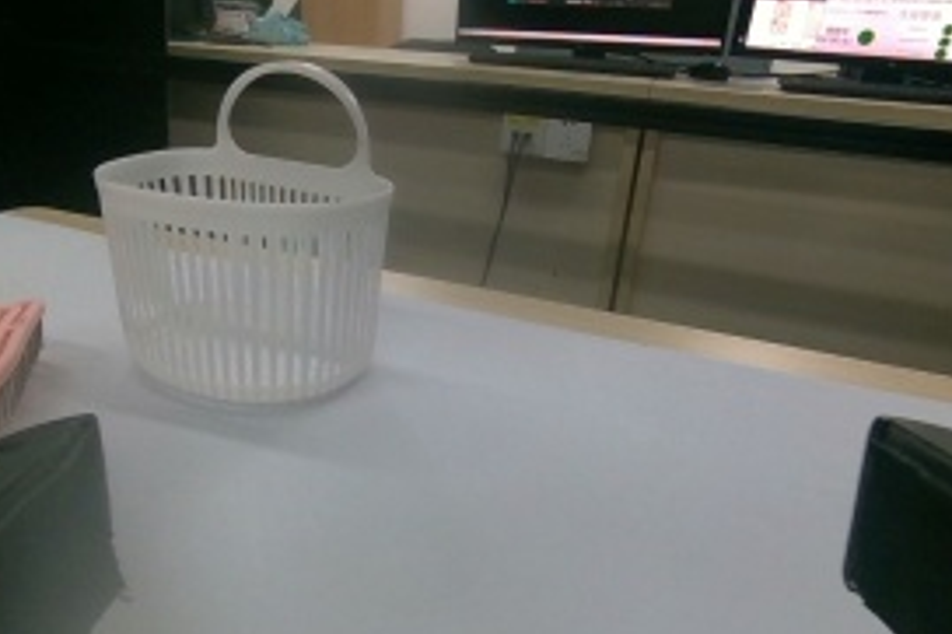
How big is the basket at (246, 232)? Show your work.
Physical size ≈ 12.5 cm
Edge pixels: (114, 263), (386, 213)
Apparent size = √((386 − 114)² + (263 − 213)²) = 277 px
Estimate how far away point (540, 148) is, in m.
1.443
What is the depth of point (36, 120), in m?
1.331
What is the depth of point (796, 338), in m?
1.453
